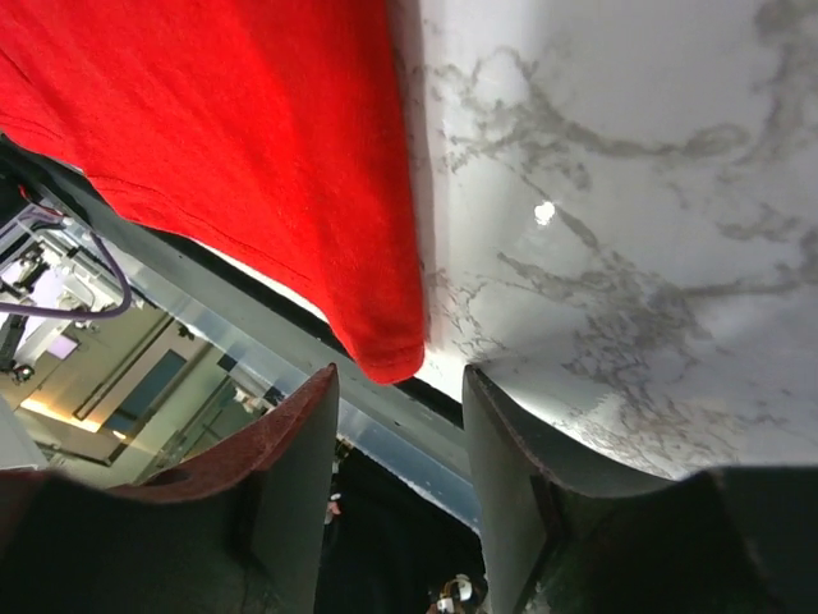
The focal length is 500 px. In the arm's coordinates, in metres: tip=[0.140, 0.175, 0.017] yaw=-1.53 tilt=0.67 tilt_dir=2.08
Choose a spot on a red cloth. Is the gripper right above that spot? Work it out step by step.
Red cloth: at (237, 127)
Spot straight below the gripper: (400, 377)
Error right in the image ≈ -0.041 m
Error up in the image ≈ 0.072 m
Image right, in the arm's axes = (cos(yaw), sin(yaw)) = (cos(-1.53), sin(-1.53)) = (0.041, -0.999)
Image up, in the arm's axes = (-sin(yaw), cos(yaw)) = (0.999, 0.041)
Move = error right · image right + error up · image up = -0.041 · (0.041, -0.999) + 0.072 · (0.999, 0.041) = (0.070, 0.044) m
New position = tip + move = (0.140, 0.175) + (0.070, 0.044) = (0.210, 0.219) m
Length of the move = √(0.070² + 0.044²) = 0.083 m
Lined up (within 0.02 m)? 0.083 ≥ 0.02, so no
